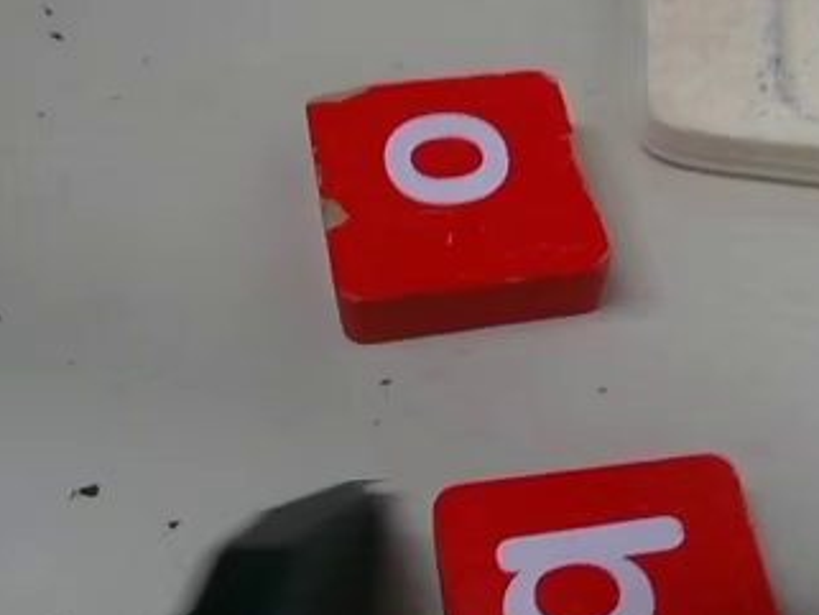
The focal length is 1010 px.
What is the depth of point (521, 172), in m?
0.114
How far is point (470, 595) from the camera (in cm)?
9.3
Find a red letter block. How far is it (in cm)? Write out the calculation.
Pixel: (460, 220)
Edges: (326, 221), (583, 184)
Size in pixels = √((583 - 326)² + (221 - 184)²) = 260 px
Real size ≈ 2.9 cm
Distance = focal length × real size / size in pixels = 1010 × 2.9 / 260 = 11.3 cm
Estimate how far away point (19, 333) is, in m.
0.107
